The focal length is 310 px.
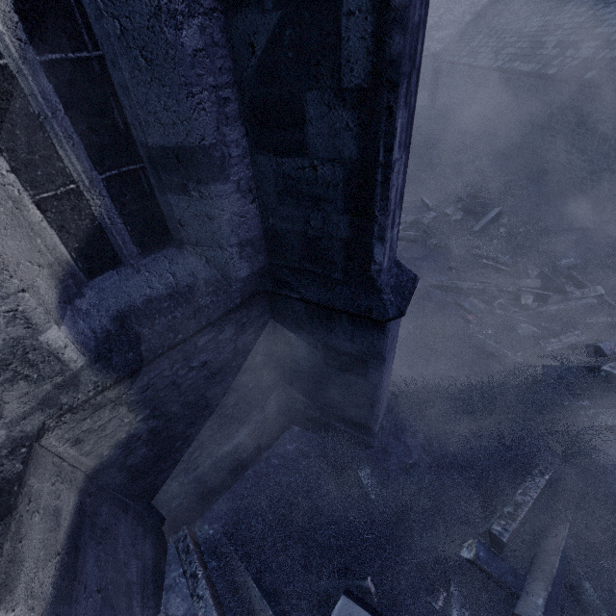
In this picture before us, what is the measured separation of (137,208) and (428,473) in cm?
426

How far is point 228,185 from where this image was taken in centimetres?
237

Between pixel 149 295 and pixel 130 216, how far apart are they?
63 cm

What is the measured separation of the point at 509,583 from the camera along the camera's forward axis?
103 inches

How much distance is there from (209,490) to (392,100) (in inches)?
167

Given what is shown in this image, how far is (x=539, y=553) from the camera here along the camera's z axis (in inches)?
113

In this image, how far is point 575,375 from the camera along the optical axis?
439 centimetres

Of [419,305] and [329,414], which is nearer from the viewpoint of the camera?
[329,414]

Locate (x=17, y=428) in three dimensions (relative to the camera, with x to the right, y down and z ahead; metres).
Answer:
(-1.83, 0.76, 1.94)

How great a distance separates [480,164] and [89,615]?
14821 mm

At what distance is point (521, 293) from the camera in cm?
566

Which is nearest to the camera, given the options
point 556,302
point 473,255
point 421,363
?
point 421,363

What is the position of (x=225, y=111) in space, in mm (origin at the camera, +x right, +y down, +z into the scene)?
(-565, -1352, 2115)

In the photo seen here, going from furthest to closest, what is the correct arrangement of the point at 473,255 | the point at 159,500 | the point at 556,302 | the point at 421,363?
the point at 473,255, the point at 556,302, the point at 421,363, the point at 159,500

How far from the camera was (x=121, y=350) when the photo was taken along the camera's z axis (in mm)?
2346

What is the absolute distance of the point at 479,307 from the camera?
593cm

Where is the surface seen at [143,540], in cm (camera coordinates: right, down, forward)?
(-169, 239, 316)

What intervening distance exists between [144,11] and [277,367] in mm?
3302

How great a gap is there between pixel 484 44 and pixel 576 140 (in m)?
11.8

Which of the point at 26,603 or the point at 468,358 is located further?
the point at 468,358

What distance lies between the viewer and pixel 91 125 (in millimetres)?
2033

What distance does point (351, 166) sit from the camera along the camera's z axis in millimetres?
2105

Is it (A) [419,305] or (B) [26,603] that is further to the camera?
(A) [419,305]
